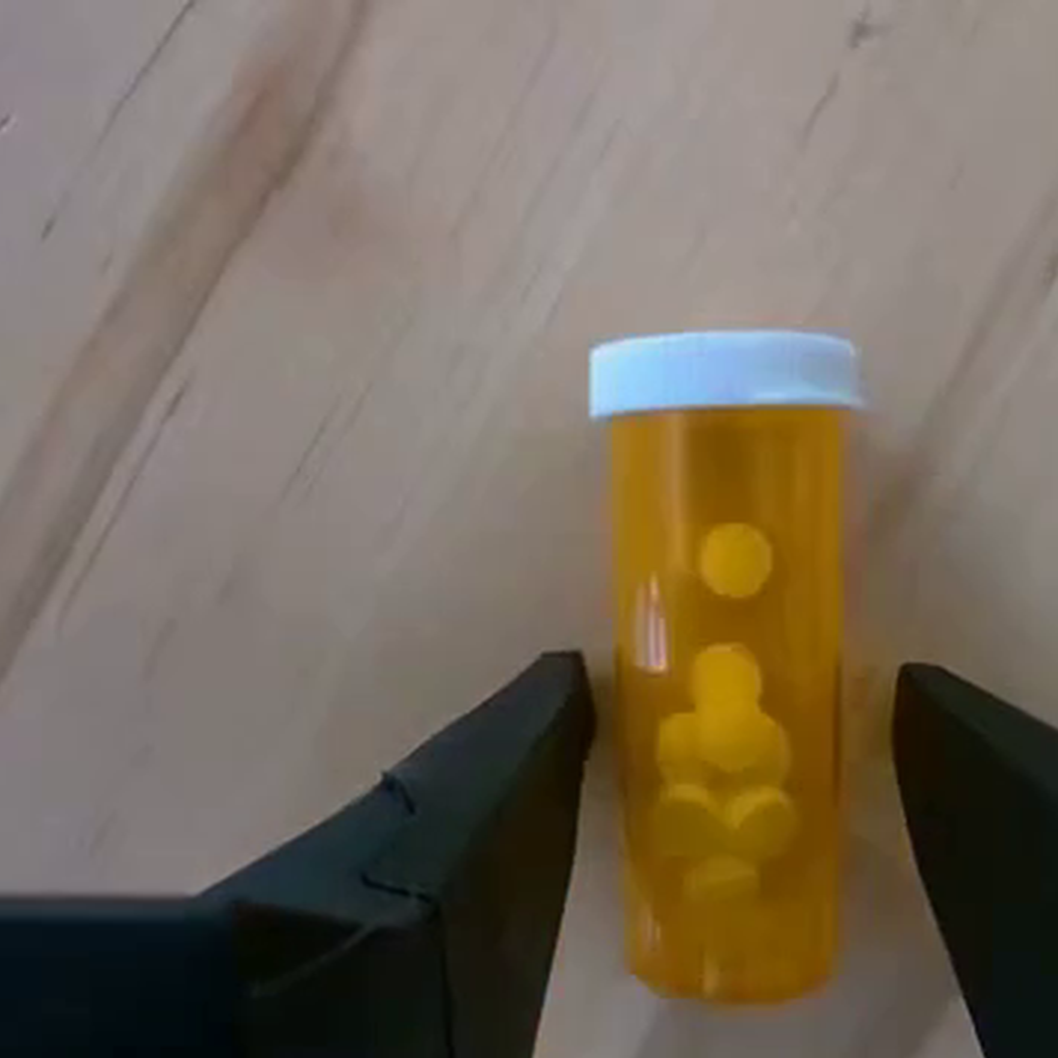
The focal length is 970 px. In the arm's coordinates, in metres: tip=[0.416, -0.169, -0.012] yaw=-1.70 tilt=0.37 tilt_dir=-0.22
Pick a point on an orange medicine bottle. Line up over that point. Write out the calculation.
Orange medicine bottle: pixel (726, 685)
Where the gripper would land: (755, 711)
Offset right in the picture ≈ -0.005 m
Offset up in the picture ≈ 0.005 m
Picture right, in the arm's axes = (cos(yaw), sin(yaw)) = (cos(-1.70), sin(-1.70)) = (-0.129, -0.992)
Picture up, in the arm's axes = (-sin(yaw), cos(yaw)) = (0.992, -0.129)
Move = offset right · picture right + offset up · picture up = -0.005 · (-0.129, -0.992) + 0.005 · (0.992, -0.129) = (0.006, 0.004) m
Goal = tip + move = (0.416, -0.169) + (0.006, 0.004) = (0.422, -0.165) m
Distance to move = √(0.006² + 0.004²) = 0.007 m
Already lined up (within 0.02 m)? 0.007 < 0.02, so yes
